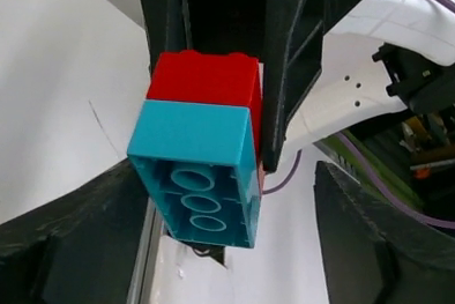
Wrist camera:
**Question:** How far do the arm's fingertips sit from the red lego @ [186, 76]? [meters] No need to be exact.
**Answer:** 0.03m

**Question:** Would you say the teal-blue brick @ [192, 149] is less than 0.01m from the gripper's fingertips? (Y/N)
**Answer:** N

